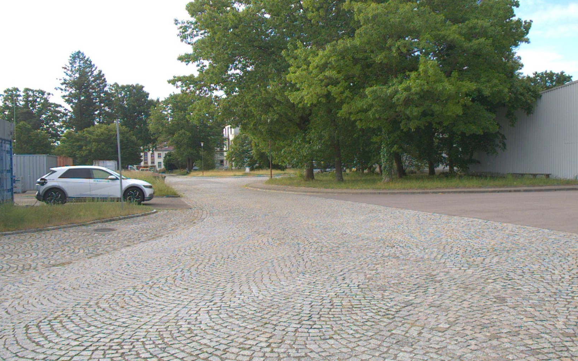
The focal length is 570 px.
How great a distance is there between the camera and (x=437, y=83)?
26341mm

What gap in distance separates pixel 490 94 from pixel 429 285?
2461 centimetres

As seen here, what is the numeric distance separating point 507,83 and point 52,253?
2866 centimetres

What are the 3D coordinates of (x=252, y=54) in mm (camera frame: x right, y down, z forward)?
(-2488, -8224, 39048)

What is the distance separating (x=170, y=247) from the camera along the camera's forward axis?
11.4 meters

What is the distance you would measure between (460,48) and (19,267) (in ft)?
75.1

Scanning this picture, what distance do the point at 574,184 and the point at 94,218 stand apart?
21.9 metres

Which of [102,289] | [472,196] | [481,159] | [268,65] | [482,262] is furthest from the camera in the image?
[481,159]

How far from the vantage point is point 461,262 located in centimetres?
837

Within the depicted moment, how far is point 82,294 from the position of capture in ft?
23.4

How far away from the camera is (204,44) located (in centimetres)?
3653

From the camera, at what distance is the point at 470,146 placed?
137ft

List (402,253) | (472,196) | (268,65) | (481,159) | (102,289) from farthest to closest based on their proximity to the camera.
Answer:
(481,159) > (268,65) > (472,196) > (402,253) > (102,289)

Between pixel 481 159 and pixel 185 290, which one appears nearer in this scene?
pixel 185 290

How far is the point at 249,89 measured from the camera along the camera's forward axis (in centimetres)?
3643

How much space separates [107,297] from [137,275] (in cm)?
131

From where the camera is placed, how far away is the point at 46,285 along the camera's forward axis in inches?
318

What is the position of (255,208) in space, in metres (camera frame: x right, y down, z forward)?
(-1.25, 0.98, 21.31)

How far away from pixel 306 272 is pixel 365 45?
2336cm

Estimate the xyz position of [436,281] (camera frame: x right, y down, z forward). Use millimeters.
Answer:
(1862, 1212, 7196)

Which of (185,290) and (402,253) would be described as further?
(402,253)

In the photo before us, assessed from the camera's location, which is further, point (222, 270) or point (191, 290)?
point (222, 270)

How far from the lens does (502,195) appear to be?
2266 cm
